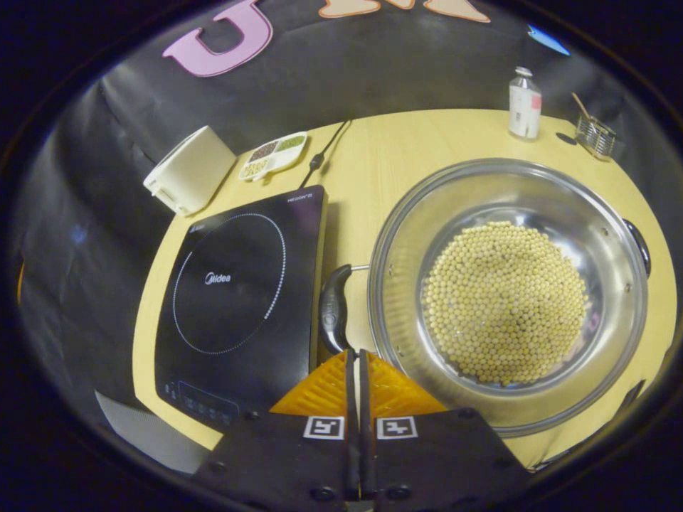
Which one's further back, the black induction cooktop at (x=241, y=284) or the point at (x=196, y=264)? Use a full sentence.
When the black induction cooktop at (x=241, y=284) and the point at (x=196, y=264) are compared by camera distance, the farther is the point at (x=196, y=264).

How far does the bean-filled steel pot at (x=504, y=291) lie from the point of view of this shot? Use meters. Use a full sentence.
In camera coordinates, the bean-filled steel pot at (x=504, y=291) has a depth of 0.186m.

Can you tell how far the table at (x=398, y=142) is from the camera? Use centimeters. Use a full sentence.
From the lens, the table at (x=398, y=142) is about 37.4cm away.

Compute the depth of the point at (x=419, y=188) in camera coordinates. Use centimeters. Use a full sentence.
From the lens, the point at (x=419, y=188) is about 20.0cm away.

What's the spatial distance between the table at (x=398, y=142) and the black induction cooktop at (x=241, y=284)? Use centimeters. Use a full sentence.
Between the table at (x=398, y=142) and the black induction cooktop at (x=241, y=284), the distance is 37.8cm.

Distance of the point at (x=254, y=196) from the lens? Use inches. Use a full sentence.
From the viewpoint of this photo, the point at (x=254, y=196) is 16.2in away.

